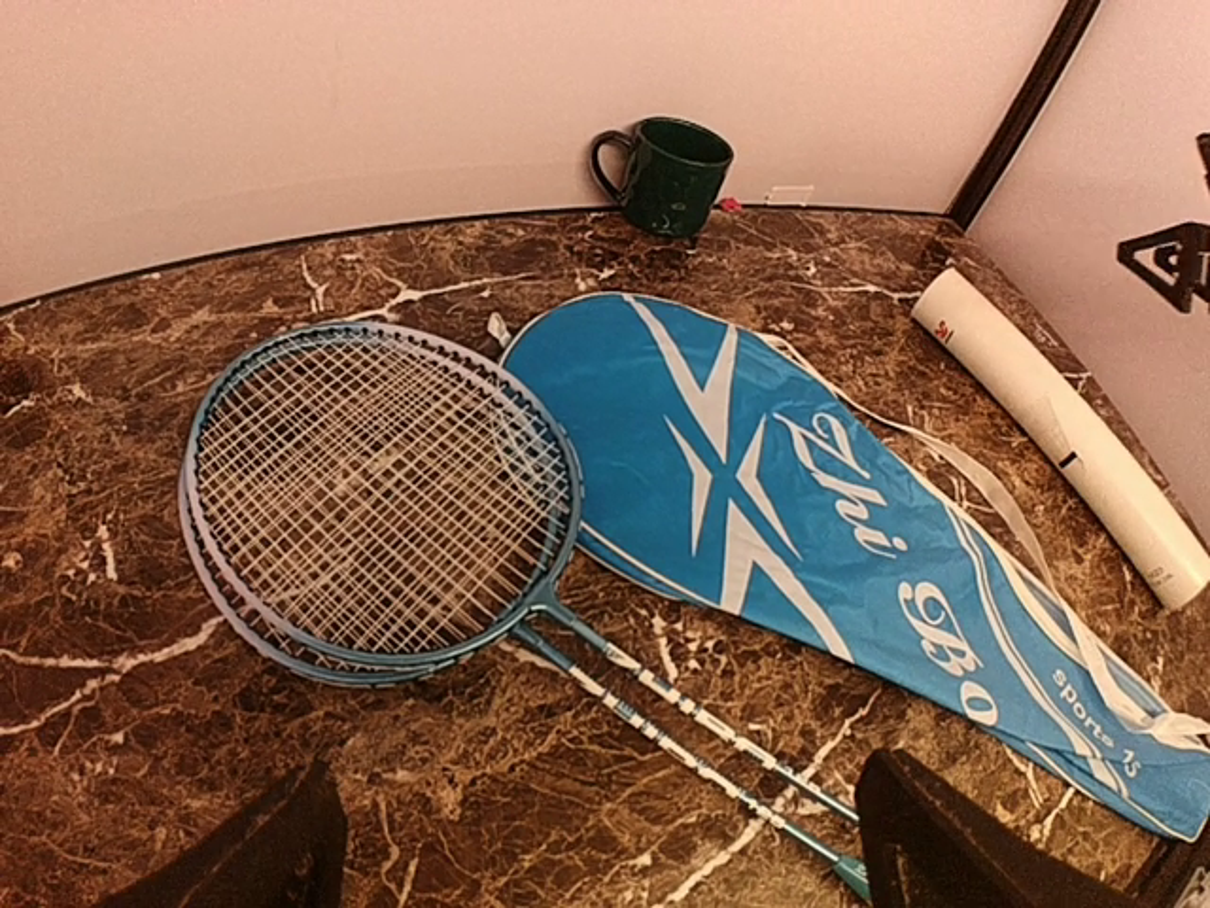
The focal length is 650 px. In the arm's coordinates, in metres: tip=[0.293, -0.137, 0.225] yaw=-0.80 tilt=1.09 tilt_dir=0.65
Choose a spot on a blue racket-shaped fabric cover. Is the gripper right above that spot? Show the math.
Blue racket-shaped fabric cover: at (742, 496)
Where the gripper would land: (498, 854)
Offset right in the picture ≈ 0.137 m
Offset up in the picture ≈ 0.208 m
Picture right, in the arm's axes = (cos(yaw), sin(yaw)) = (cos(-0.80), sin(-0.80)) = (0.697, -0.717)
Picture up, in the arm's axes = (-sin(yaw), cos(yaw)) = (0.717, 0.697)
Move = offset right × picture right + offset up × picture up = 0.137 × (0.697, -0.717) + 0.208 × (0.717, 0.697) = (0.245, 0.047) m
Target = tip + move = (0.293, -0.137) + (0.245, 0.047) = (0.538, -0.090) m
Distance to move = √(0.245² + 0.047²) = 0.249 m
Lined up (within 0.02 m)? 0.249 ≥ 0.02, so no
